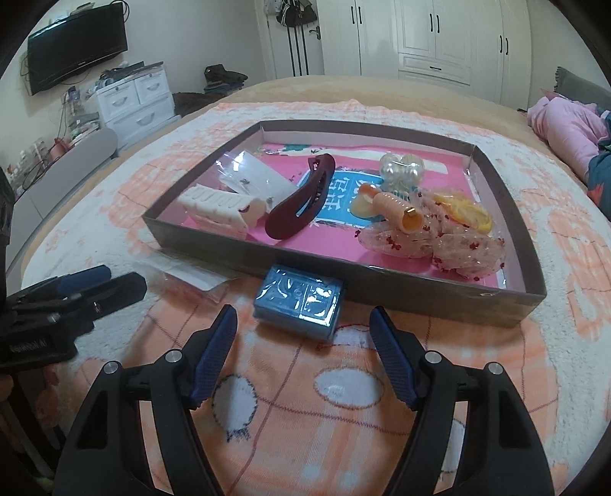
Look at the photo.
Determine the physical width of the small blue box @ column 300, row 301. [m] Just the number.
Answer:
0.042
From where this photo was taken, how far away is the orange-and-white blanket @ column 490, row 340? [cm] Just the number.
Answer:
10.3
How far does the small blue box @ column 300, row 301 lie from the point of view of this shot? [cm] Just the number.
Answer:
11.4
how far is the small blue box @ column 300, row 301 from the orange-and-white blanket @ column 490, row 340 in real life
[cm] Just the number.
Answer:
12.2
